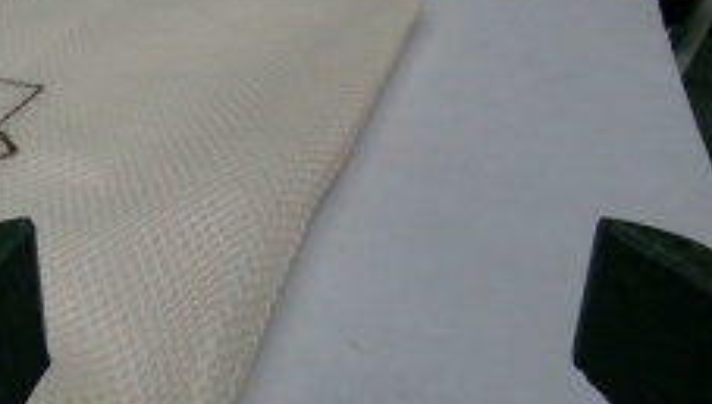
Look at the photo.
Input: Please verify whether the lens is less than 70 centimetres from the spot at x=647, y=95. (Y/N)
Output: Y.
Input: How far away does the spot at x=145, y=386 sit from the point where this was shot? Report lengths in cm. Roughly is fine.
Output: 16 centimetres.
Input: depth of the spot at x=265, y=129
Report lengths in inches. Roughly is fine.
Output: 10 inches.
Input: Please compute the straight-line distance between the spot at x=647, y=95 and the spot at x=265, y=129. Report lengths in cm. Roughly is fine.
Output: 18 centimetres.
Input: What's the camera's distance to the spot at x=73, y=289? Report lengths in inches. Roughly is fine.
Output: 7 inches.
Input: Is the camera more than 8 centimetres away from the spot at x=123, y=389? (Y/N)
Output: Y.
